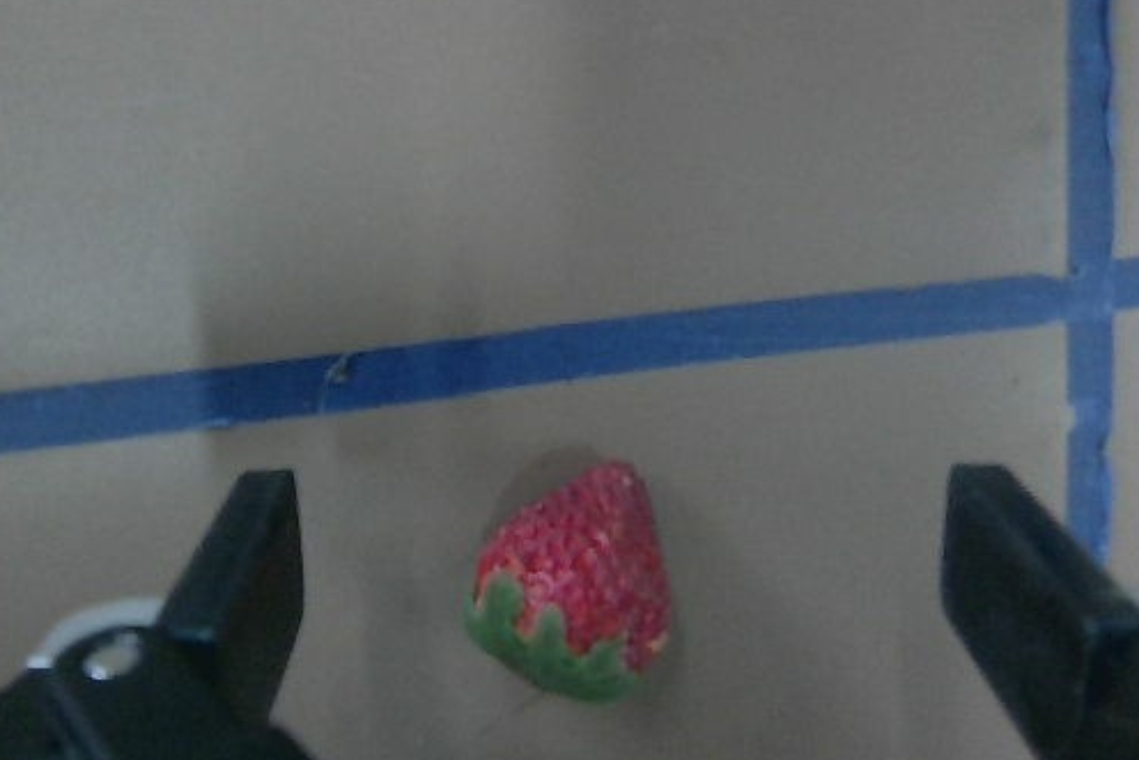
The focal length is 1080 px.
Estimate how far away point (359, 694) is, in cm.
18.5
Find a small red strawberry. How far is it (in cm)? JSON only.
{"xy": [572, 577], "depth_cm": 16.1}
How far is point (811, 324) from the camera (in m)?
0.191
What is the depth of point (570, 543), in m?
0.164
